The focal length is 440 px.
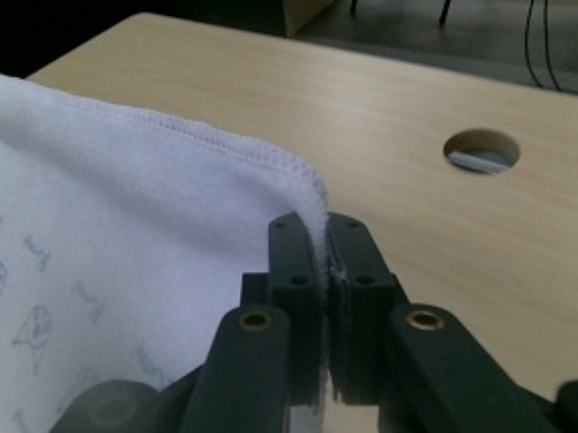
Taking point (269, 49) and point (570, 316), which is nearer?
point (570, 316)

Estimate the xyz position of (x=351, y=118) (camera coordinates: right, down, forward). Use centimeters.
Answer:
(5.1, -8.1, 37.0)

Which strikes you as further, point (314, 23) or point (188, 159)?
point (314, 23)

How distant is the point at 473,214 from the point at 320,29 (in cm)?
177.9

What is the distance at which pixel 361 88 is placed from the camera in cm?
39.8

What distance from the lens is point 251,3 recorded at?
49.40 inches

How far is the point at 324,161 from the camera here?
1.113 feet

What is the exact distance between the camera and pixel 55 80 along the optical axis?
1.789ft

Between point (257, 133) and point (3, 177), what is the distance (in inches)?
8.93

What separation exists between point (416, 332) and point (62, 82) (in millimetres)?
588

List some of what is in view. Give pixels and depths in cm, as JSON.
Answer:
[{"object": "towel", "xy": [47, 244], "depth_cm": 16.9}]

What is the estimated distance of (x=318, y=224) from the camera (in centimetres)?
11.1

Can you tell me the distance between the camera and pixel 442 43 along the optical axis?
5.268ft

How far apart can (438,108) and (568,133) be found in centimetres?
9.2

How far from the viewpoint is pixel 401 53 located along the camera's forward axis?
1.618 meters

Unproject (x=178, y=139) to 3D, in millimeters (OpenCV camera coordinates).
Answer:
(-37, -26, 148)

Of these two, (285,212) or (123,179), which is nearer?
(285,212)

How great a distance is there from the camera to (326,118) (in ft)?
1.236
